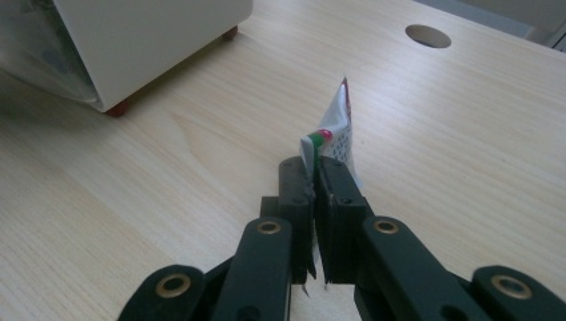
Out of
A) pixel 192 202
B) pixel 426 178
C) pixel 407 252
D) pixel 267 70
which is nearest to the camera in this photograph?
pixel 407 252

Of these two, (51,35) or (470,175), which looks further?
(470,175)

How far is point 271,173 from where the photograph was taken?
0.173m

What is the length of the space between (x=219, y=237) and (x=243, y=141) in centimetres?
6.5

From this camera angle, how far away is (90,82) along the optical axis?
151mm

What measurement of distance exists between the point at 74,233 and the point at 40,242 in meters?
0.014

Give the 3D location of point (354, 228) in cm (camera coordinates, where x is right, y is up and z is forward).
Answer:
(1.9, -1.8, 7.6)

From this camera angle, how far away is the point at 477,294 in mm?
55

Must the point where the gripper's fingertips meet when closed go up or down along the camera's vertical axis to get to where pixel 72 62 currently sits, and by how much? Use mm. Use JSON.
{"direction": "up", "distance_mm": 54}

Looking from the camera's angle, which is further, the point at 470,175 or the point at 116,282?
the point at 470,175

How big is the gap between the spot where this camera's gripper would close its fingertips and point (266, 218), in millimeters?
40

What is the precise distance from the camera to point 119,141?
175mm

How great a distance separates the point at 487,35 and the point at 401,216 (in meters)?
0.289

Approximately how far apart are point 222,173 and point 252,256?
113 millimetres

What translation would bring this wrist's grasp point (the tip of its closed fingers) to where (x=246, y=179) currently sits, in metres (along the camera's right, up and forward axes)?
(-0.030, -0.005, 0.055)

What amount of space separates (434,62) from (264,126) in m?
0.189

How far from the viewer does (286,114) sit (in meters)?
0.206

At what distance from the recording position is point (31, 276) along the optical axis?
125mm

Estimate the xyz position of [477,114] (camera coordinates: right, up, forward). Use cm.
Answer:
(15.6, 3.7, 23.1)

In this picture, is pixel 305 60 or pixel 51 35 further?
pixel 305 60

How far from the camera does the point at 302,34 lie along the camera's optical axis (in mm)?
279

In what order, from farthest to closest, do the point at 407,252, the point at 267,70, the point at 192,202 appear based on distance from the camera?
1. the point at 267,70
2. the point at 192,202
3. the point at 407,252

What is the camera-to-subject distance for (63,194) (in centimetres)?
14.9

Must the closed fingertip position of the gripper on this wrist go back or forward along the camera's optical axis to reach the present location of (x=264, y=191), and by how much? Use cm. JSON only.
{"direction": "forward", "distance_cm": 5.1}

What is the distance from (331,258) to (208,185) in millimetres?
102

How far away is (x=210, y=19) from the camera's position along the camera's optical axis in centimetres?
20.7

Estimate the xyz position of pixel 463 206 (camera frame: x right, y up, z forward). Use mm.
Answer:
(109, -28, 173)
